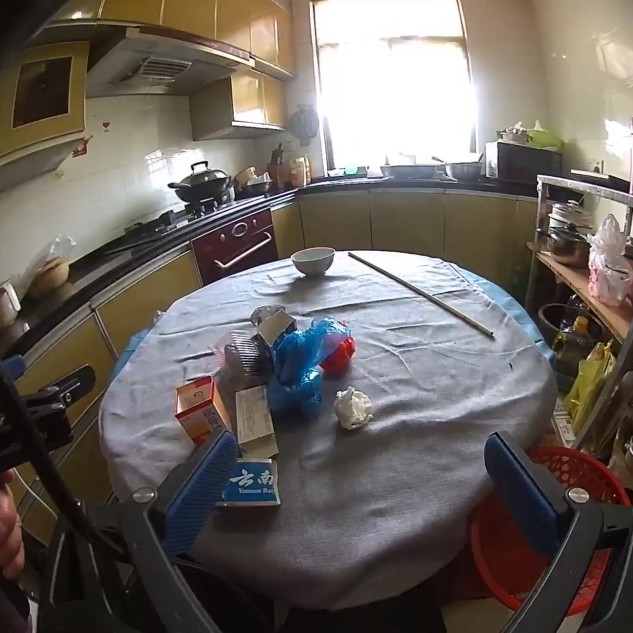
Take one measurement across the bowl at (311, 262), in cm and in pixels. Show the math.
Physical span ≈ 10.1 cm
Edge pixels: (292, 261), (332, 261)
Apparent span = 332 - 292 = 40 px
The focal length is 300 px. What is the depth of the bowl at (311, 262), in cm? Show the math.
Depth = focal length · physical span / apparent span = 300 · 10.1 / 40 = 75.8 cm
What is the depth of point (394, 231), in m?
1.627
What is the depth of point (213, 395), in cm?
29.9
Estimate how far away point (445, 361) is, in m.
0.436
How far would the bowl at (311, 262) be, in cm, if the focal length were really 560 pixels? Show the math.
Depth = focal length · physical span / apparent span = 560 · 10.1 / 40 = 141.4 cm
